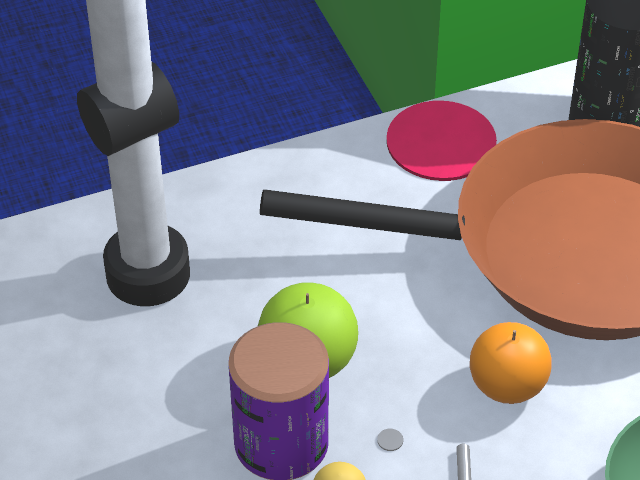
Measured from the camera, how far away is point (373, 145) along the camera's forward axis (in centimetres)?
153.2

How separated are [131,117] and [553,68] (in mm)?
510

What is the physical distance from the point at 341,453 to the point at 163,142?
157.3 centimetres

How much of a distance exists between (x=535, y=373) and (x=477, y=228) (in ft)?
0.595

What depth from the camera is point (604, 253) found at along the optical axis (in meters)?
1.437

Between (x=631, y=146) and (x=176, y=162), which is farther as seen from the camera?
(x=176, y=162)

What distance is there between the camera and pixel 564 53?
2628mm

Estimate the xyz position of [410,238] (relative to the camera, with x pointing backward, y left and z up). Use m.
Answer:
(-1.455, -0.079, 0.001)

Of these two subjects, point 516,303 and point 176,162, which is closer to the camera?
point 516,303

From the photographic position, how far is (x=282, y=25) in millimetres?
3016

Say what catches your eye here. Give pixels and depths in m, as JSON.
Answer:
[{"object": "coin", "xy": [390, 439], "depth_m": 1.311}]

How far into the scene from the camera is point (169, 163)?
278.3 centimetres

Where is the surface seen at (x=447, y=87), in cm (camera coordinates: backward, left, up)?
(-258.1, -19.7, 23.6)

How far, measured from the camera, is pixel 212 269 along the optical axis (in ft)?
4.698

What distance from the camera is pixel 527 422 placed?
1.324m

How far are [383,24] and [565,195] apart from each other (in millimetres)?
1282

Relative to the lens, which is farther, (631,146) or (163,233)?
(631,146)

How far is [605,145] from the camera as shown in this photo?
149.3 cm
